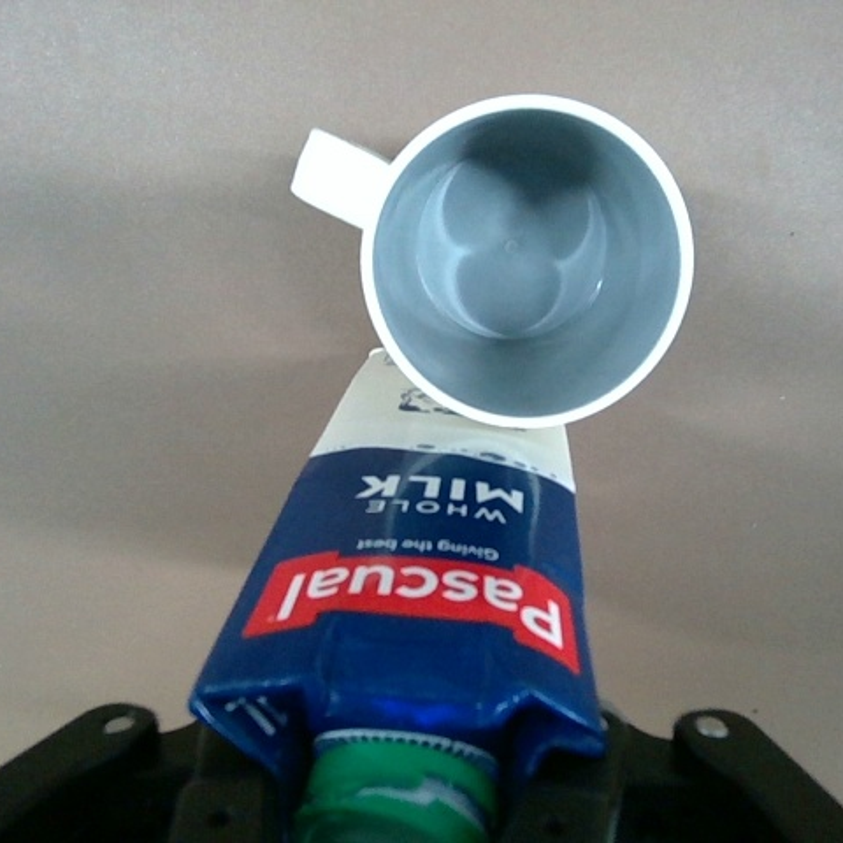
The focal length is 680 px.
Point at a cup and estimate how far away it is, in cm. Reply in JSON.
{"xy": [529, 255], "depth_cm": 25.1}
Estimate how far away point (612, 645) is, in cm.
30.9
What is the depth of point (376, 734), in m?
0.096
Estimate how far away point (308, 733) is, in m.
0.104
